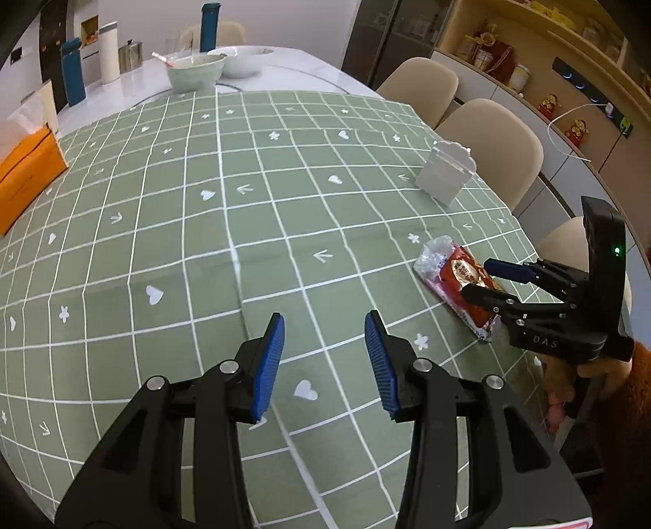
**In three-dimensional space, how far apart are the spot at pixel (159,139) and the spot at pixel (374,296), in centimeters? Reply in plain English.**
Straight-line distance, the spot at pixel (159,139) to the spot at pixel (374,296): 32.6 cm.

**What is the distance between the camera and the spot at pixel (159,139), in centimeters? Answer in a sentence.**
Looking through the camera, the spot at pixel (159,139) is about 25.3 cm away.

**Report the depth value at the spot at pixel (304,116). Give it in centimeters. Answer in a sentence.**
Looking through the camera, the spot at pixel (304,116) is about 34.3 cm away.

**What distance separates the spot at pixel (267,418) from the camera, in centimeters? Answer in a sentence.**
By my estimate, the spot at pixel (267,418) is 13.0 cm from the camera.

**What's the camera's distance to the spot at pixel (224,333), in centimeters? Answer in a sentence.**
The camera is separated from the spot at pixel (224,333) by 15.4 cm.

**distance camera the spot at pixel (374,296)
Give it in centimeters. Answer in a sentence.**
The z-distance from the camera to the spot at pixel (374,296) is 19.6 cm.

